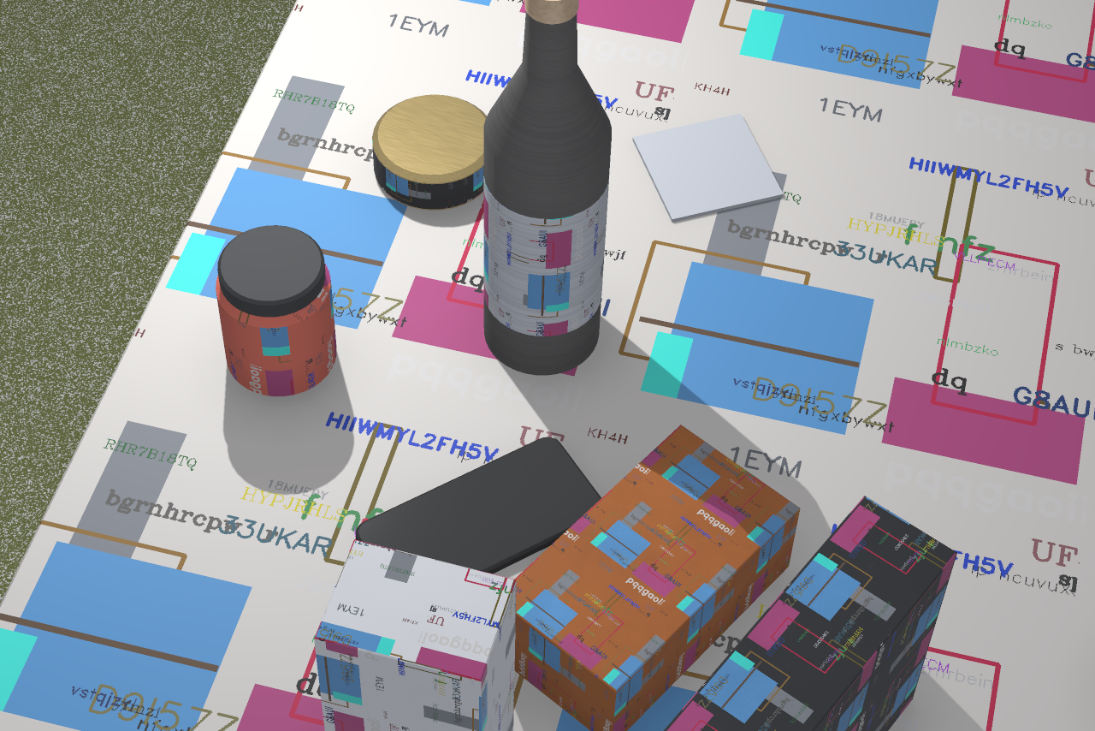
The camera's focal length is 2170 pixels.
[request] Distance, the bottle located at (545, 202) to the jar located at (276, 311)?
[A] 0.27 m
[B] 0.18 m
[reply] B
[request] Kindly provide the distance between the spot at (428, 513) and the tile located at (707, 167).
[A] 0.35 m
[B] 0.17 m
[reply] A
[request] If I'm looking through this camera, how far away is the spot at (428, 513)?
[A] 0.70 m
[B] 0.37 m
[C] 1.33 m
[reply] C
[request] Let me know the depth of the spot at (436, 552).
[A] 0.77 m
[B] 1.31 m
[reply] B
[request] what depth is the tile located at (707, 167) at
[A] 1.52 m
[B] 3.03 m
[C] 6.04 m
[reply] A
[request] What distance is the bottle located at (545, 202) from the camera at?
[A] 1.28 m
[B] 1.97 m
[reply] A
